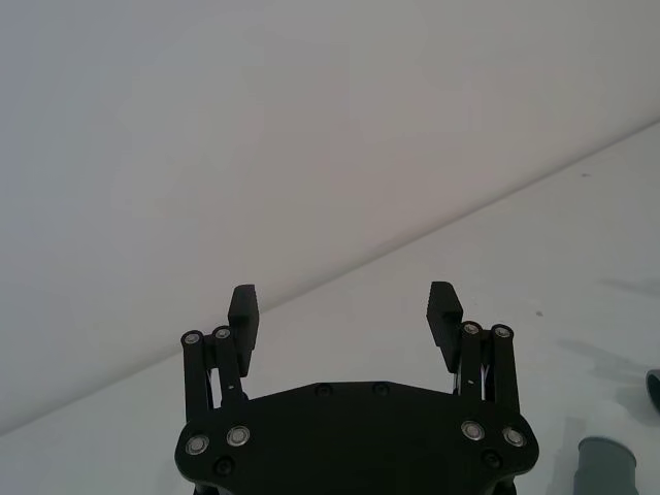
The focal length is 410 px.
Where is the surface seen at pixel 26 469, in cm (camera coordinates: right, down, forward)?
(-20.7, 15.1, 27.6)

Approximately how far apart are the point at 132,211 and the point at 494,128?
0.40 metres

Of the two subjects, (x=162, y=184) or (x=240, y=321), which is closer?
(x=240, y=321)

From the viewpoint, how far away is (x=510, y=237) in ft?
1.27

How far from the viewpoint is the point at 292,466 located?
3.25 inches

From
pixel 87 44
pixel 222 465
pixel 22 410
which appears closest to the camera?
pixel 222 465

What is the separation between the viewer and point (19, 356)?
30.5 centimetres

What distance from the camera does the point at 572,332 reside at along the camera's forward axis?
27.6cm

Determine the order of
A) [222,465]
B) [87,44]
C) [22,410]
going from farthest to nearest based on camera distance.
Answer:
[22,410] > [87,44] > [222,465]

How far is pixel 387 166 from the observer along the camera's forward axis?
1.363 feet

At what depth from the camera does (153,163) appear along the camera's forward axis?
0.949ft

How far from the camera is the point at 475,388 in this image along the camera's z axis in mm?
108

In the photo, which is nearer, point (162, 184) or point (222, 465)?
point (222, 465)

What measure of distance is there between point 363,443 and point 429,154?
0.40 m

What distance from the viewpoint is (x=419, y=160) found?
43.7 centimetres

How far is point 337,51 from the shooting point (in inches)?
13.07

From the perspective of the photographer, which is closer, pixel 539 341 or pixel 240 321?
pixel 240 321

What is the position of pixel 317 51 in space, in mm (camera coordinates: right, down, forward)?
(-9, -158, 322)

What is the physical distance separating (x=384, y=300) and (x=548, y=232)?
0.609 ft

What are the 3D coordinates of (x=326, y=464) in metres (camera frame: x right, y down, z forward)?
(-0.001, 0.044, 0.083)

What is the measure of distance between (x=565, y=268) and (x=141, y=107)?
1.144 feet

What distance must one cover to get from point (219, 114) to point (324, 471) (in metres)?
0.27

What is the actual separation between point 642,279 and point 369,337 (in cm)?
22.2
